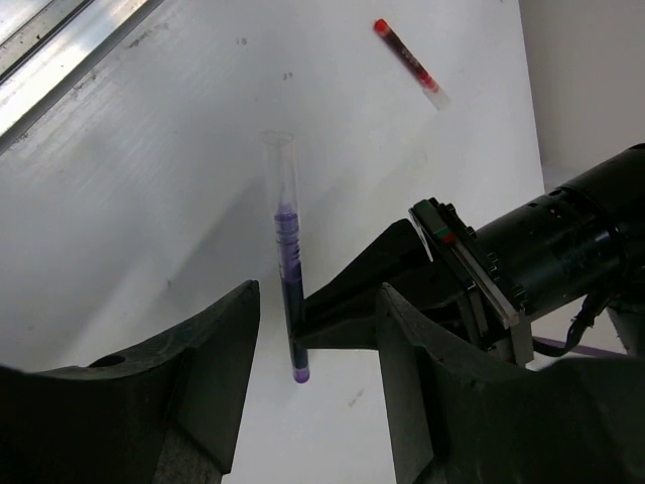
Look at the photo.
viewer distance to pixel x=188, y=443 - 8 cm
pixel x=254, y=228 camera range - 29 cm
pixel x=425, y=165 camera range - 44 cm
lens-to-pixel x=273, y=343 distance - 33 cm
